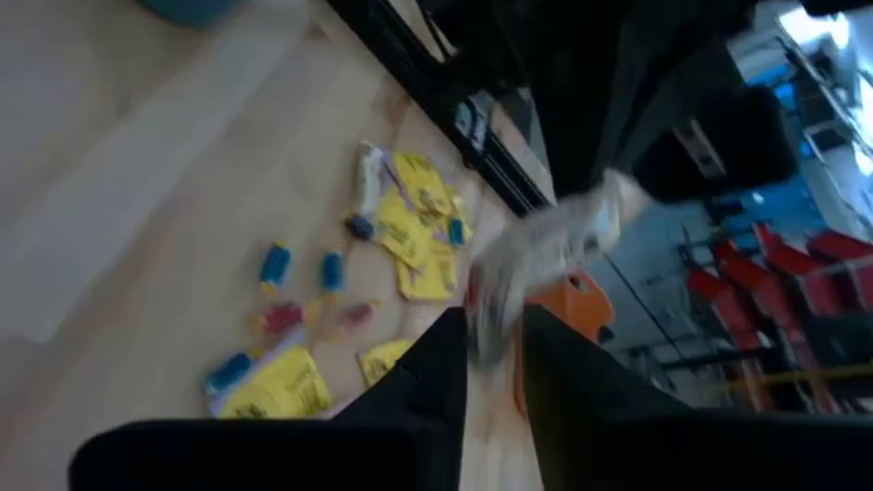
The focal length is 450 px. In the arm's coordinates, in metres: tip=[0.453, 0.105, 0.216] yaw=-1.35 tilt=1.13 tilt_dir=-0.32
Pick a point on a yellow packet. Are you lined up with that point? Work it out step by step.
Yellow packet: pixel (379, 359)
Going straight down, the gripper lands at: (483, 323)
Error right in the picture ≈ 0.155 m (measured parallel to the ground, though from here the point appears left of the landing spot)
Error up in the picture ≈ 0.067 m (measured parallel to the ground, though from here the point appears below the landing spot)
Picture right, in the arm's axes = (cos(yaw), sin(yaw)) = (cos(-1.35), sin(-1.35)) = (0.219, -0.976)
Picture up, in the arm's axes = (-sin(yaw), cos(yaw)) = (0.976, 0.219)
Move = error right × picture right + error up × picture up = 0.155 × (0.219, -0.976) + 0.067 × (0.976, 0.219) = (0.099, -0.137) m
Goal = tip + move = (0.453, 0.105) + (0.099, -0.137) = (0.552, -0.032) m
Length of the move = √(0.099² + (-0.137)²) = 0.169 m
Lined up (within 0.02 m)? 0.169 ≥ 0.02, so no
